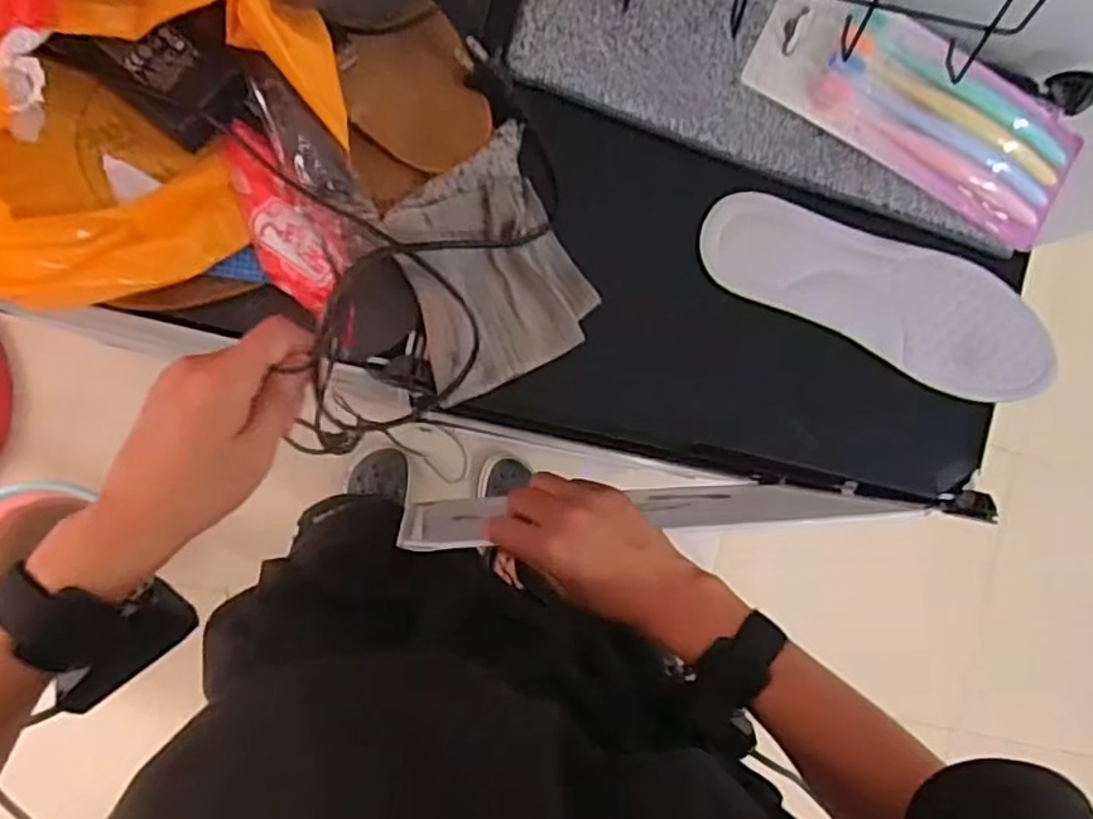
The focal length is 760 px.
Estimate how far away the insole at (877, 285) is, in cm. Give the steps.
Opposite edges: (708, 210), (1053, 375)
Real span: about 26.3 cm
Apparent span = sqrt((1053 - 708)^2 + (375 - 210)^2) = 382 px
Depth = focal length * real span / apparent span = 760 * 26.3 / 382 = 52.3 cm
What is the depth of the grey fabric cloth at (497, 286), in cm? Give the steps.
Opposite edges: (440, 175), (535, 370)
Real span: about 13.1 cm
Apparent span = sqrt((535 - 440)^2 + (370 - 175)^2) = 217 px
Depth = focal length * real span / apparent span = 760 * 13.1 / 217 = 45.9 cm
